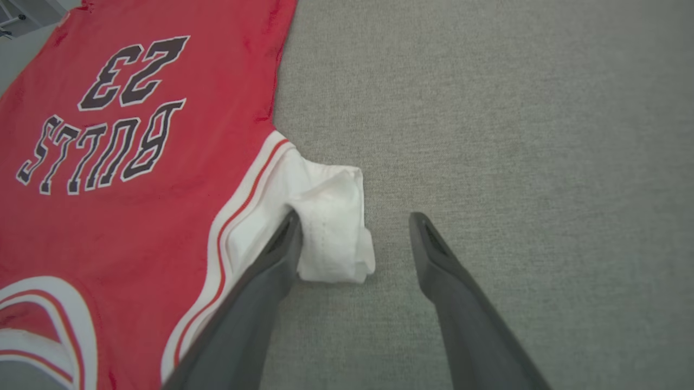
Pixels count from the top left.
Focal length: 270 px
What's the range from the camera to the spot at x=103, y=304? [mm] 160 millimetres
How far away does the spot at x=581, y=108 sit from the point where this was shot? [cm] 15.6 centimetres
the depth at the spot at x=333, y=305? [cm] 13.9 centimetres
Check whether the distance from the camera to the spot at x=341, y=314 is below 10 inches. yes
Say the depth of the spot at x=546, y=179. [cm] 14.4 centimetres
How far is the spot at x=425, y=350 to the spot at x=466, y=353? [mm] 72 millimetres
